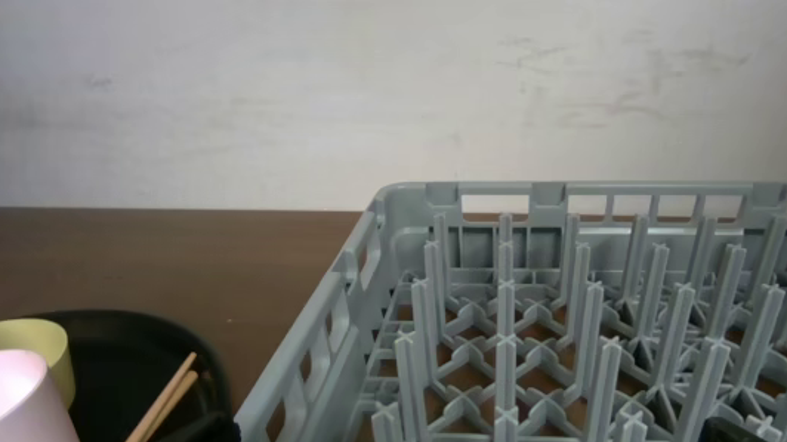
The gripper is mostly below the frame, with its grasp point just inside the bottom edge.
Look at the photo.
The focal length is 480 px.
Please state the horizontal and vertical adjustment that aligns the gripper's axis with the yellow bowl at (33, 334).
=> left 30.7 centimetres / down 11.4 centimetres
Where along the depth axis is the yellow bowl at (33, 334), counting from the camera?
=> 33.6 centimetres
